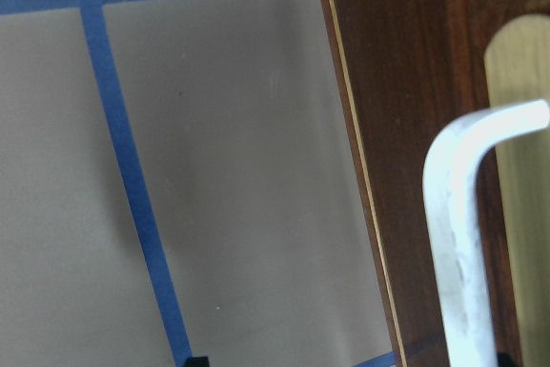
If the photo were rotated a quarter turn clockwise, would the white bent handle end up nearer the bottom or top?
Answer: bottom
Suppose someone pokes the white bent handle so it slides right in the picture; does it go toward the centre or away from the centre of the frame?
Answer: away from the centre
